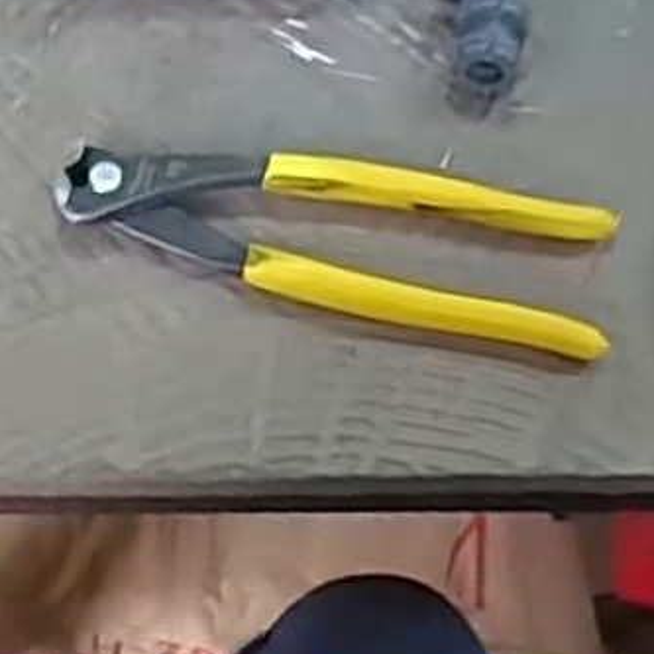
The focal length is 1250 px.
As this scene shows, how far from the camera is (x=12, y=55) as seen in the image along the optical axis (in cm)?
40.7

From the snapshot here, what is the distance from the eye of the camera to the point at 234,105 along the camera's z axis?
412 mm

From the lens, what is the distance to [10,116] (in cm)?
39.6

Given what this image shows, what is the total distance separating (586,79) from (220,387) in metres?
0.166

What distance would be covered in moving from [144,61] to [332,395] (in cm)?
13.3

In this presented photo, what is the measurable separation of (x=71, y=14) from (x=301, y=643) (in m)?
0.312

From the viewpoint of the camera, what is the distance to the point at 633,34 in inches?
17.20

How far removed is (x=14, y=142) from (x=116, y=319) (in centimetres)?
7.2

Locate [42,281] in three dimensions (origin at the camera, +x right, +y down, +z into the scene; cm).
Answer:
(-8.6, -1.4, 37.3)

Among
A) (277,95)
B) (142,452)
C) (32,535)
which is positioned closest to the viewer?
(142,452)

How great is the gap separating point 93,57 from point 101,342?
10.5 cm

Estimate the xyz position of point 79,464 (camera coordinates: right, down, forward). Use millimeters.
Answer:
(-69, 39, 348)

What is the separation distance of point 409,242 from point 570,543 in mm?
609

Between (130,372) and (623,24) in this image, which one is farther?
(623,24)

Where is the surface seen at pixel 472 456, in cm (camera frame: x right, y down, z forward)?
(4.1, 3.7, 36.2)

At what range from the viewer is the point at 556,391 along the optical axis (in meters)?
0.374

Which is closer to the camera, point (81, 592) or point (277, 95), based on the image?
point (277, 95)

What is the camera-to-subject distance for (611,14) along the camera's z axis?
0.439m

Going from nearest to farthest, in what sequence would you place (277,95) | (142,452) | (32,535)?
(142,452) < (277,95) < (32,535)

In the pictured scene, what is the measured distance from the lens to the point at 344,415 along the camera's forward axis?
1.194 ft

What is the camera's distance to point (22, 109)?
0.399m

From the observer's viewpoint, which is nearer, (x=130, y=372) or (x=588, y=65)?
(x=130, y=372)

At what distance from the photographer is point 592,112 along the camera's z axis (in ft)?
1.383
